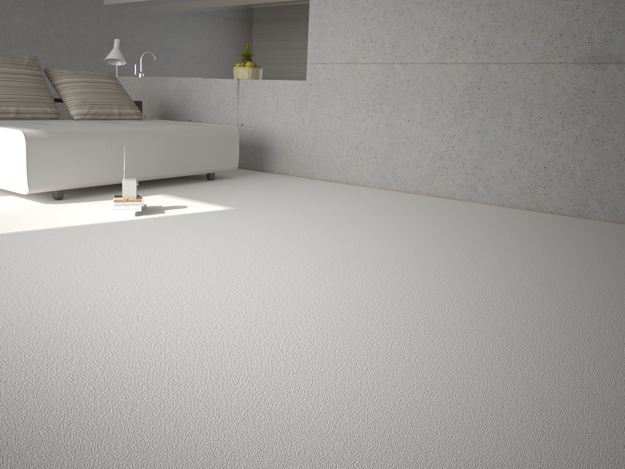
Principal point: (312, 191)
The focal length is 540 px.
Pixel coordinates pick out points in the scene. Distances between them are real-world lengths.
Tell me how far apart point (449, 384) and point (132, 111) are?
4887 millimetres

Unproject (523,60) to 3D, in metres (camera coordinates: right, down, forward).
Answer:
(1.71, -1.05, 4.36)

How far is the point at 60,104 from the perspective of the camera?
7966 mm

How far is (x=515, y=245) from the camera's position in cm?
327

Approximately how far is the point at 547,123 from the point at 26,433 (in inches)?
162

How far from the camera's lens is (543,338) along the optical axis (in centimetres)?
195

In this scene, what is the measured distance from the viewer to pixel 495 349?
1.84m

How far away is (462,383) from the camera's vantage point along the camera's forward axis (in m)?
1.61

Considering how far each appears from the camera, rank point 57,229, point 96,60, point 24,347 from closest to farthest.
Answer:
point 24,347 → point 57,229 → point 96,60

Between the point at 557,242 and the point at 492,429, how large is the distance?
230 centimetres

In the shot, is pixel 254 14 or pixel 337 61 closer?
pixel 337 61

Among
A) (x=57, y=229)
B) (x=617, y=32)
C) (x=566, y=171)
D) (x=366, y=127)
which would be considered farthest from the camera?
(x=366, y=127)

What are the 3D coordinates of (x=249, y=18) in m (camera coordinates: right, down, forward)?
(-1.29, -3.52, 11.01)

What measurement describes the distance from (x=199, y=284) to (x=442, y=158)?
3073mm

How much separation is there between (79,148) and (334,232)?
2026 millimetres

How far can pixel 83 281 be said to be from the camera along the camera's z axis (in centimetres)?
232

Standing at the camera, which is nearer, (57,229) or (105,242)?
(105,242)

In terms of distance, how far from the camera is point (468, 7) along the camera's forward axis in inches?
180

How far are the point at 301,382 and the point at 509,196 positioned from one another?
11.3 feet

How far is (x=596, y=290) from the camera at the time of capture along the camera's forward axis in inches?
98.5

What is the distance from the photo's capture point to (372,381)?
159 centimetres

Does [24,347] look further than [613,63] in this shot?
No

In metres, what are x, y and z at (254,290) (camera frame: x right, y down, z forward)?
(-0.25, 0.42, 2.30)
